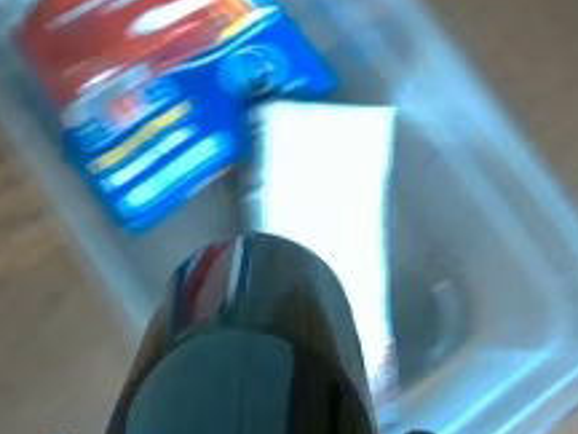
### Measure point <124, 162> to point <68, 255>, straight line. Measure in cm. Answer in JSON.
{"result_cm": 5.2}

### Camera-to-point <228, 207> range? Measure in cm. Answer in JSON.
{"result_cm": 35.7}

### Distance from point <153, 129> to point <49, 103>? Measure in cm. Answer in JSON.
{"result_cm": 4.2}

### I'm wondering how far point <354, 258> is from point <228, 207>. Measure in cm. Answer in JSON.
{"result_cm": 6.5}

### Tell me the distance between the camera and point <354, 258>. Measure in cm. Answer in JSON.
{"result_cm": 31.7}

### What's the z-distance of point <49, 103> from the camera? Measure in cm. Answer in JSON.
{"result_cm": 30.3}

### Point <153, 129> is how far from the camera? Measure in cm. Answer in JSON.
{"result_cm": 32.8}

### If I'm looking through this camera, how far away is point <68, 255>? Measure in cm. Answer in JSON.
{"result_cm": 34.8}

